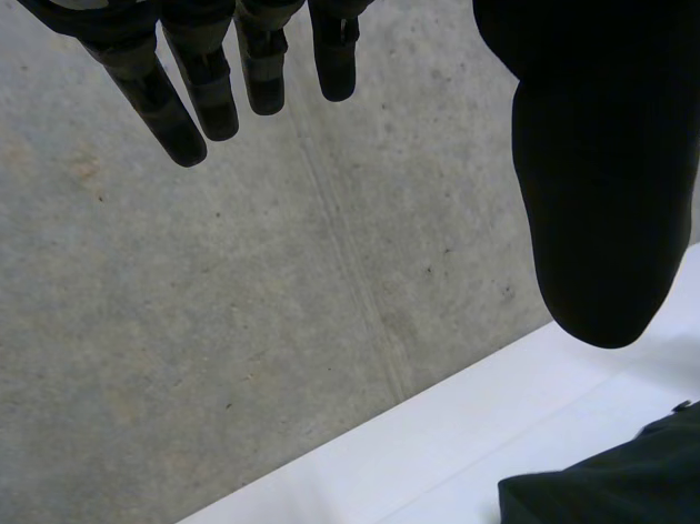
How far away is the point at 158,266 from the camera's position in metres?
0.489

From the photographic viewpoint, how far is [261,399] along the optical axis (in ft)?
1.753

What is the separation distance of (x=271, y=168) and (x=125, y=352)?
268 millimetres

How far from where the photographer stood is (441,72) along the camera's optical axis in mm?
596

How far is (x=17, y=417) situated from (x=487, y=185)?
635 millimetres

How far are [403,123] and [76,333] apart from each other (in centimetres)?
46.5

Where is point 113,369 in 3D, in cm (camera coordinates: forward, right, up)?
(47.8, -26.1, -11.9)

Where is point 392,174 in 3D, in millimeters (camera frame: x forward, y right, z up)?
(579, 57, 116)

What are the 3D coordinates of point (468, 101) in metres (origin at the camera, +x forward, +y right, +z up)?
(0.612, 0.166, 0.225)

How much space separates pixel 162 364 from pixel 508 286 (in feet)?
1.576

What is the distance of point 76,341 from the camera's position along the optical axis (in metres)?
0.465

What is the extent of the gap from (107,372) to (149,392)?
50 millimetres

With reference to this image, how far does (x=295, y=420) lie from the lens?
54.9 centimetres

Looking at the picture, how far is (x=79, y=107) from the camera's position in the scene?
1.495 feet

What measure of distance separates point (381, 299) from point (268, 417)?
0.208m

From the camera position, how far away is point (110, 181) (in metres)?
0.469

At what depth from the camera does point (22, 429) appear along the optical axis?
0.453m

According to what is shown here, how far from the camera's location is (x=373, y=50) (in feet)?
1.852
